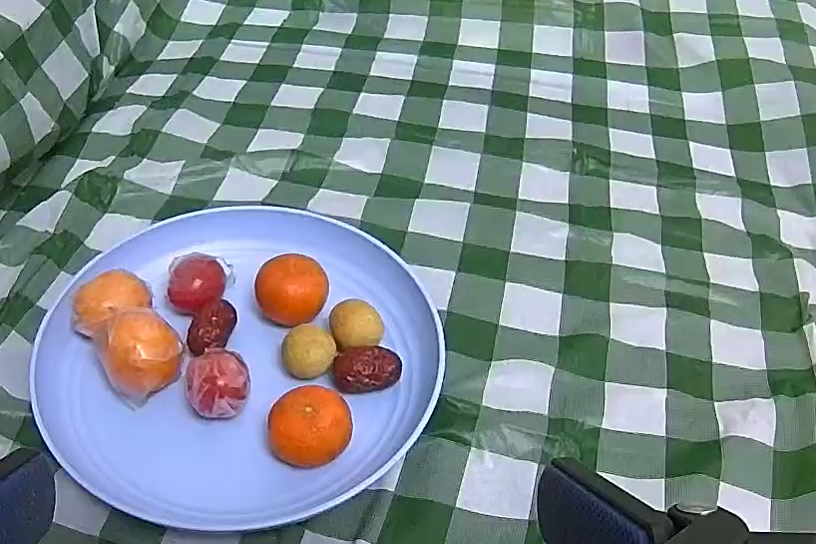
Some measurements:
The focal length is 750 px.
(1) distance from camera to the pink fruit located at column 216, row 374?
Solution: 33.6 cm
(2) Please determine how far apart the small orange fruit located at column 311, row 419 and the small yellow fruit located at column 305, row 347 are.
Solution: 4.6 cm
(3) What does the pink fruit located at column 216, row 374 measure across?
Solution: 3.1 cm
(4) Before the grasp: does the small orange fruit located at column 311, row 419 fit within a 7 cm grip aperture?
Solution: yes
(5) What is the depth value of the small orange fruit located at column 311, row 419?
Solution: 31.7 cm
